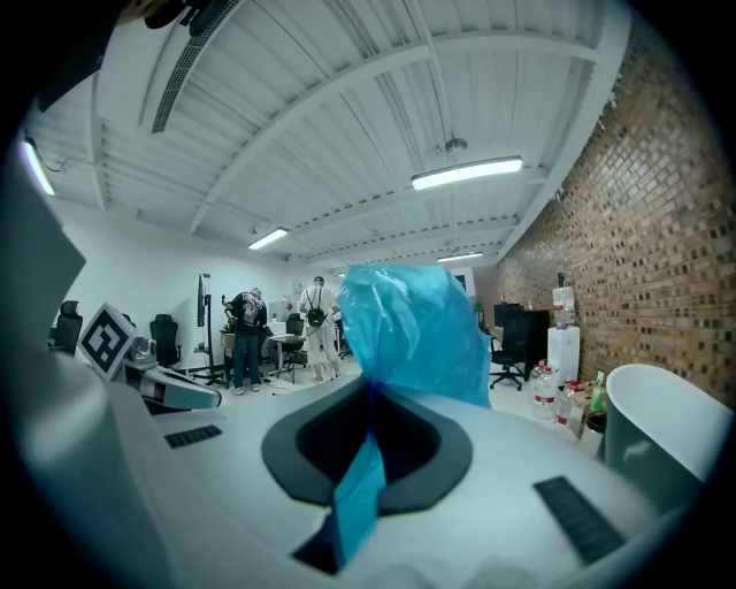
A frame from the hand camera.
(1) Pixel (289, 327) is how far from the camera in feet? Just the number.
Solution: 11.7
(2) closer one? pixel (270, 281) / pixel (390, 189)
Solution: pixel (390, 189)
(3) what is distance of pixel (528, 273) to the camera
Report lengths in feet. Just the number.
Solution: 8.1
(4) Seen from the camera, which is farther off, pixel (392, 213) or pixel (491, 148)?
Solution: pixel (392, 213)
